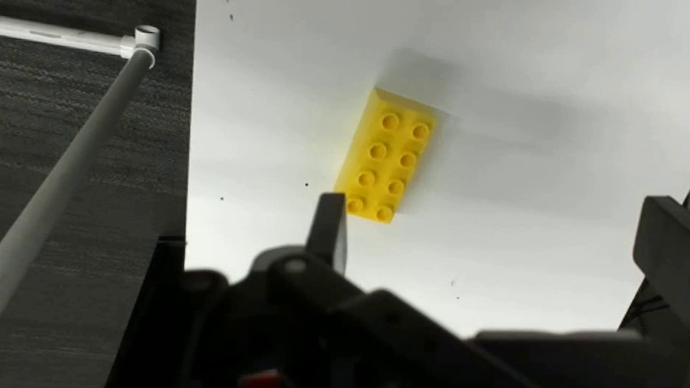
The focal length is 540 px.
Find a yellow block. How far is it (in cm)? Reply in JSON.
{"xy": [397, 123], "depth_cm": 25.9}
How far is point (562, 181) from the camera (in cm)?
31.9
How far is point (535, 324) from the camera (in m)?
0.375
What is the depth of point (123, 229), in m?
1.215
